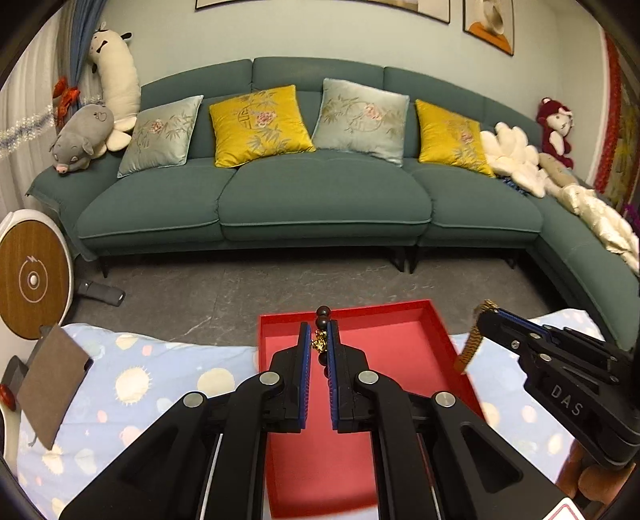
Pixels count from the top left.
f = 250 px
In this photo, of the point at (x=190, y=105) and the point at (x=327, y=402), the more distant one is the point at (x=190, y=105).
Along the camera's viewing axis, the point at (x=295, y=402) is 7.1 centimetres out.
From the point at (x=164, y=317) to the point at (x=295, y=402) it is 92.3 centimetres.
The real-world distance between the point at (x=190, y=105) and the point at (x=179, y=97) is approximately 22.2 centimetres.
